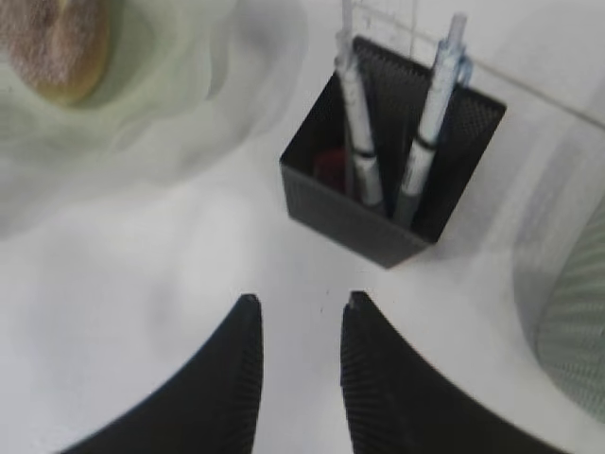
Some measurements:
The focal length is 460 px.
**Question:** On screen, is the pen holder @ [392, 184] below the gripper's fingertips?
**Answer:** no

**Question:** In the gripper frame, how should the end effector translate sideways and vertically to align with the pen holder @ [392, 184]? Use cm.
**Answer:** 5.6 cm right, 2.5 cm down

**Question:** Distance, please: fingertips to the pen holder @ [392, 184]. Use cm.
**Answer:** approx. 16.1 cm

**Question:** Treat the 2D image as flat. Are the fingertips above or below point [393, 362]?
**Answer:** above

